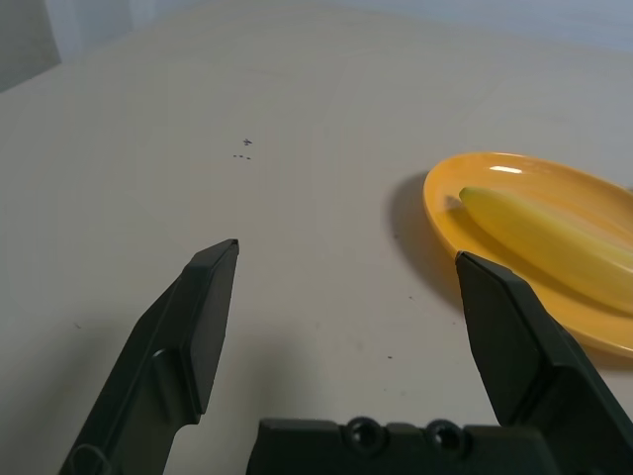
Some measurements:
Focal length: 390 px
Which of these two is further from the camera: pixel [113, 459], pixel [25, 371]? Pixel [25, 371] is further away.
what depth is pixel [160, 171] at Around 262 mm.
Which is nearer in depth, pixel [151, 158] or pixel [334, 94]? It looks like pixel [151, 158] is nearer.
